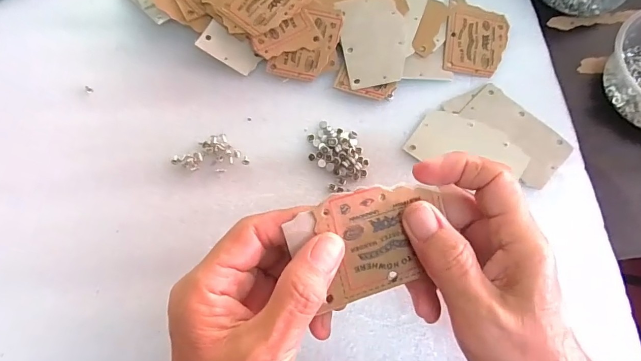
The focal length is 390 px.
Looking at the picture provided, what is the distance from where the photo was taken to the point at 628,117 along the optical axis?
311 mm

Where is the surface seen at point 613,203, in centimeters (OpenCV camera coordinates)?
(22.0, 1.8, 28.6)

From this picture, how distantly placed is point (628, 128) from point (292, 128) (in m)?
0.28

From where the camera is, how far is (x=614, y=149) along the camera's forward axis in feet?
1.01

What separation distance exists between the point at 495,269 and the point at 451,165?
5.5 centimetres

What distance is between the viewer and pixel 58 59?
13.27 inches

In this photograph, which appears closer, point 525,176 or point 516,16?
point 525,176

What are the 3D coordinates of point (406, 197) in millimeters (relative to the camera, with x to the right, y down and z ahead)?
(44, 9, 198)

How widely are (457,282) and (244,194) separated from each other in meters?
0.18

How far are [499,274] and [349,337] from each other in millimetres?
118

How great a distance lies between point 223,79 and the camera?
339mm

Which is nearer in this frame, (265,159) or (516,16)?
(265,159)

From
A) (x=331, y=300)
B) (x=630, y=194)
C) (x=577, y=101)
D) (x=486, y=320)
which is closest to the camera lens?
(x=486, y=320)

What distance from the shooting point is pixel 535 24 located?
0.35m

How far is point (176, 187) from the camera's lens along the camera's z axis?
0.30 metres

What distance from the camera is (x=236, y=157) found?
12.32 inches

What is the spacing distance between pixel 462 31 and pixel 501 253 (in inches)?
9.24

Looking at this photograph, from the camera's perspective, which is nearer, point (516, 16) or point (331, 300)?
point (331, 300)

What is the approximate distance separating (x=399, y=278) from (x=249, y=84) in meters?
0.22

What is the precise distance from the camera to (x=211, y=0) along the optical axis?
1.111 ft

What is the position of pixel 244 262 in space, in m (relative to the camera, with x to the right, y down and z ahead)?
(-0.036, 0.039, 0.183)

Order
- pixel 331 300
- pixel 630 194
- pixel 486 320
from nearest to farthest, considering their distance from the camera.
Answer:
pixel 486 320
pixel 331 300
pixel 630 194

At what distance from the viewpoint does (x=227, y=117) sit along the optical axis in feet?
1.07
